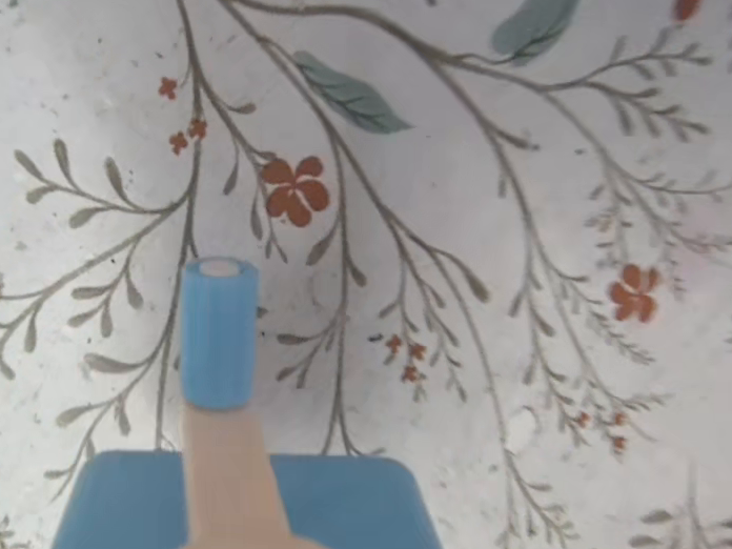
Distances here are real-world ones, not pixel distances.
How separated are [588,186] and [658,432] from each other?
66 mm

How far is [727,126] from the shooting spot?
18.0 cm

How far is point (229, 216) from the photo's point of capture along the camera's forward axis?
157 millimetres

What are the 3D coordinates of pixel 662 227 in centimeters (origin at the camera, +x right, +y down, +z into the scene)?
(6.9, -1.0, 18.2)

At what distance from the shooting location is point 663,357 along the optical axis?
0.190 m

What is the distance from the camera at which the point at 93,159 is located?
0.147 metres

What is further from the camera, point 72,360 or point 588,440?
point 588,440

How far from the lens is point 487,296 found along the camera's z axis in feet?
0.576

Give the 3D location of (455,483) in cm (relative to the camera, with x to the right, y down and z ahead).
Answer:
(2.2, 5.1, 18.5)

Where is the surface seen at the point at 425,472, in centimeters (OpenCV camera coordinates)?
(1.4, 4.8, 18.2)

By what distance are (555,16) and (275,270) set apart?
0.080m

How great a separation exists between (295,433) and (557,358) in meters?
0.068

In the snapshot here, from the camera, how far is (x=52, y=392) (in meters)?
0.155

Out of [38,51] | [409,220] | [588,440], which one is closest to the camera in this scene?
[38,51]

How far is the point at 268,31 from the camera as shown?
15.1 cm

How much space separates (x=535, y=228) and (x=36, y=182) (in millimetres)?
114

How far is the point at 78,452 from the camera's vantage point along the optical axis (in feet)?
0.523

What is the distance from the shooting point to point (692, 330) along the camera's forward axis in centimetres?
19.0

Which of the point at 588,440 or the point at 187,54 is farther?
the point at 588,440

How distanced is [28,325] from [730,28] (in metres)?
0.169

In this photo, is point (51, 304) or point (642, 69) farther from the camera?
point (642, 69)

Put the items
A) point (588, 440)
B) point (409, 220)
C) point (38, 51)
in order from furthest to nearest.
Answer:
point (588, 440) → point (409, 220) → point (38, 51)
